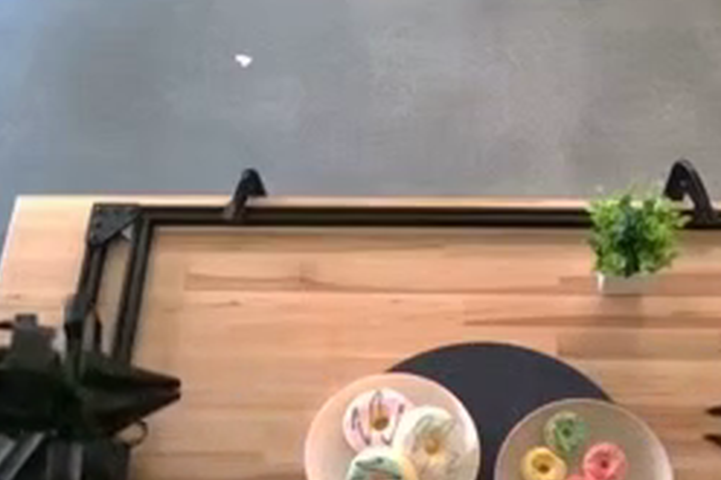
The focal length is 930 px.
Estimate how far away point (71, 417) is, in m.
0.750
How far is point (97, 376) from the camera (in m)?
0.788
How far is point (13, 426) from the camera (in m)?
0.758
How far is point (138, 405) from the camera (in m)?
0.774
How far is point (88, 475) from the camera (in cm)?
77.7
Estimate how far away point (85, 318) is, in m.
0.789
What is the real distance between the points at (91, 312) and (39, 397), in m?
0.095
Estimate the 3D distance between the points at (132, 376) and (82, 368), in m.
0.047
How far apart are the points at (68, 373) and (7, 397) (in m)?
0.057
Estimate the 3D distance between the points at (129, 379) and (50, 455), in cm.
9.1
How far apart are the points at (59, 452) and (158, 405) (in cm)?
9.0
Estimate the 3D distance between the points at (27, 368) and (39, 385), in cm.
1.8
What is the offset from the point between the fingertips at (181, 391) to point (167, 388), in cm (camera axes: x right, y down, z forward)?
-1.3, -0.2, 0.0
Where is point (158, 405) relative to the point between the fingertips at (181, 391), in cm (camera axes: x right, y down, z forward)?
-1.6, 1.2, -1.1
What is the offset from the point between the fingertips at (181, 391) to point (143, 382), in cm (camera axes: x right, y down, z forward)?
-3.0, -0.8, -0.8
